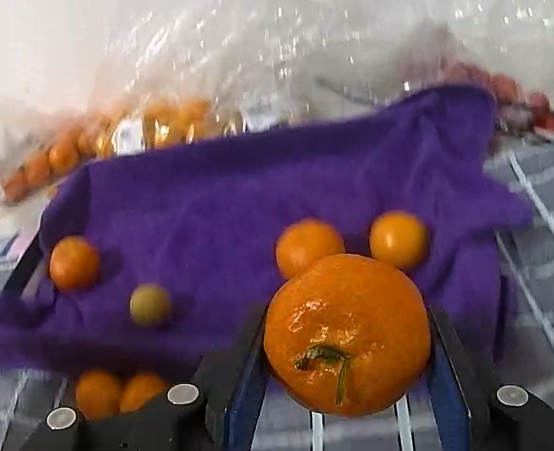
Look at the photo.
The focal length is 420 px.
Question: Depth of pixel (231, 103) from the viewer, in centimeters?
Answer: roughly 38.1 centimeters

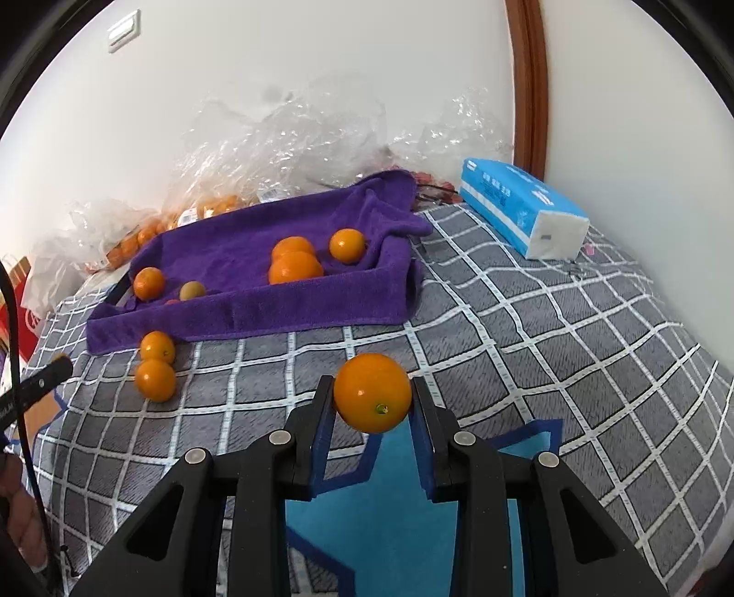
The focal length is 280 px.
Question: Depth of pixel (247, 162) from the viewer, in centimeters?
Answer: roughly 37.5 centimeters

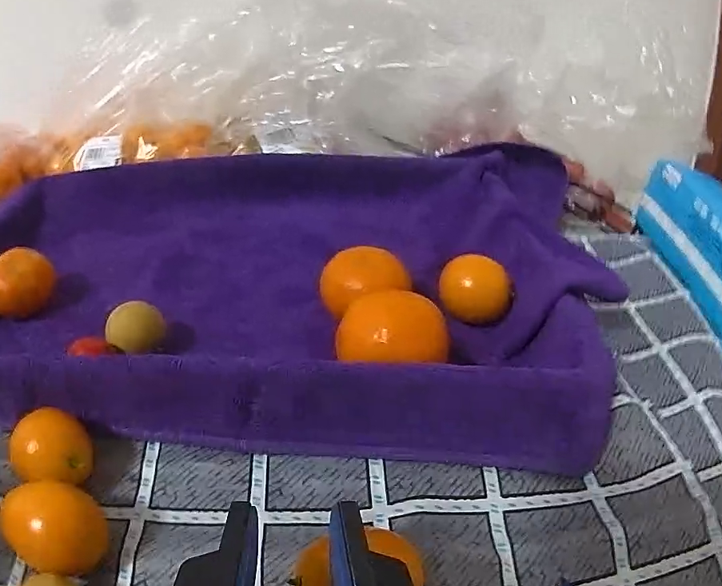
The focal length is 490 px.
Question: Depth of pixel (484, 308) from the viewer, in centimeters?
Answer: roughly 22.0 centimeters

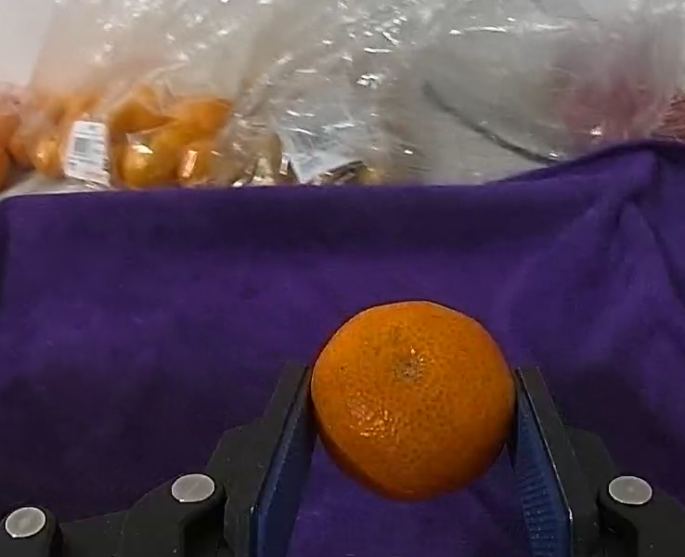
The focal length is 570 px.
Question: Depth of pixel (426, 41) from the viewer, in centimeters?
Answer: roughly 22.9 centimeters

